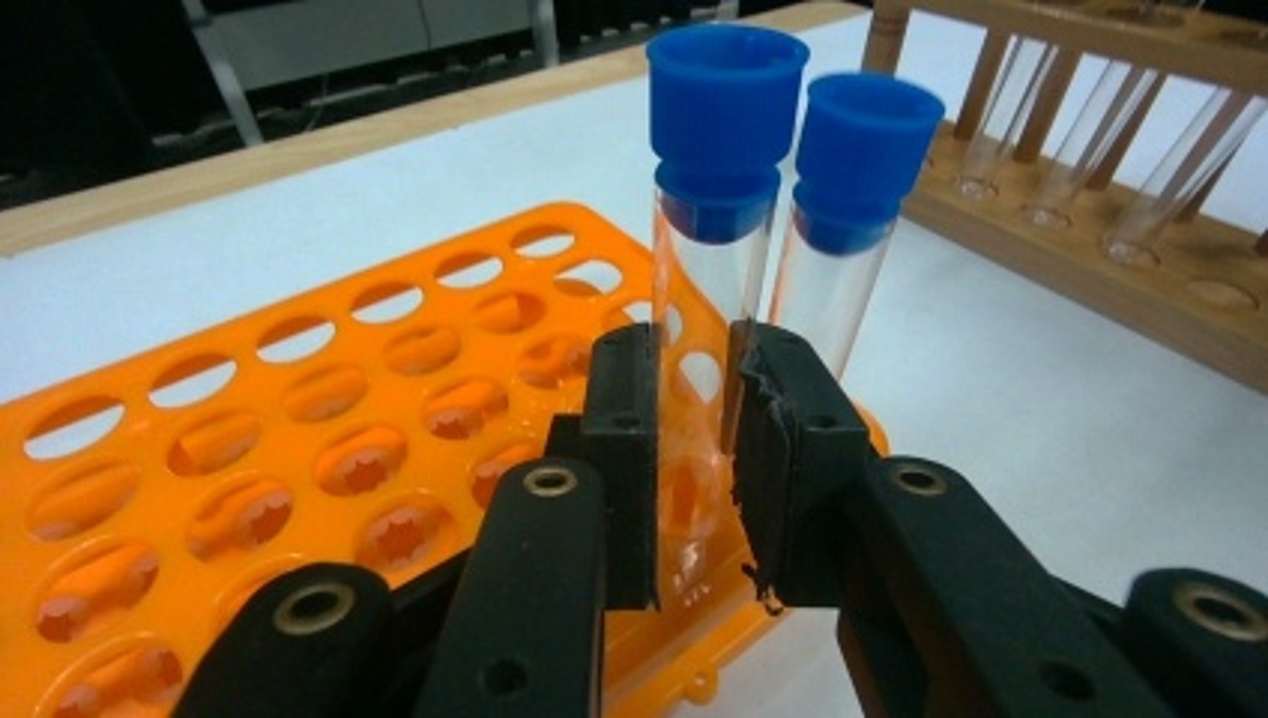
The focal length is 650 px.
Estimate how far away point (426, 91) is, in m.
1.918
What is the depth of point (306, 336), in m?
0.164
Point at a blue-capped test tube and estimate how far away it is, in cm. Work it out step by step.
Location: (874, 115)
Opposite edges: (788, 326), (886, 76)
Apparent size = sqrt((886 - 788)^2 + (326 - 76)^2) = 269 px
Actual size ≈ 3.3 cm
Depth = focal length * actual size / apparent size = 650 * 3.3 / 269 = 8.0 cm
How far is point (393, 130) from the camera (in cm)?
39.6
